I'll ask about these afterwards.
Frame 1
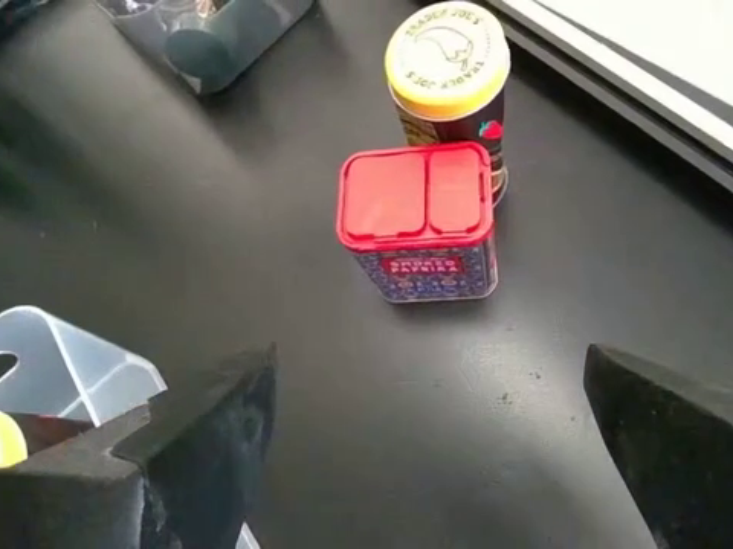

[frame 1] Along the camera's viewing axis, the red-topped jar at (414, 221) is 20.3 centimetres out.
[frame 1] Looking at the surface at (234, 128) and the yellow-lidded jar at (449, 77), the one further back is the surface at (234, 128).
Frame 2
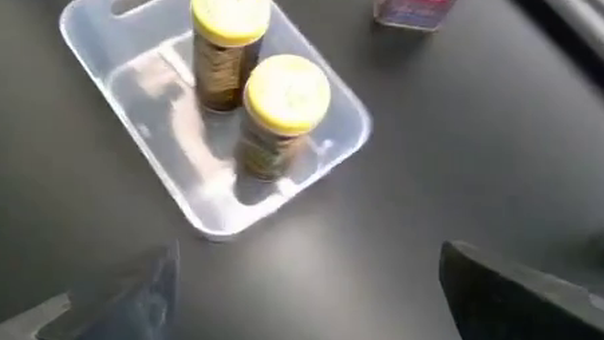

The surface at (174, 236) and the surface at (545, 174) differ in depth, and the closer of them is the surface at (174, 236).
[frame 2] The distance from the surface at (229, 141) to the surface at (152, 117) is 6.8 centimetres.
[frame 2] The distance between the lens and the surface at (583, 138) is 43.8 centimetres.
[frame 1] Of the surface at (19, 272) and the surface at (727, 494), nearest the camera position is the surface at (727, 494).
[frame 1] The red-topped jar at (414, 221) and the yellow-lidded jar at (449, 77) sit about 5.8 centimetres from each other.
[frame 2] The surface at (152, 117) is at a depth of 35.7 centimetres.
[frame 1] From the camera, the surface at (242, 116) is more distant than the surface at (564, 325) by 10.6 centimetres.
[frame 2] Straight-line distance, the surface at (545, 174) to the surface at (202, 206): 31.3 centimetres.
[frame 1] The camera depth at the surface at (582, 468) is 22.9 centimetres.
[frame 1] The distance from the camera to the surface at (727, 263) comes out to 24.3 centimetres.
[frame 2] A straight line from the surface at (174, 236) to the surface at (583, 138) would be 39.4 centimetres long.
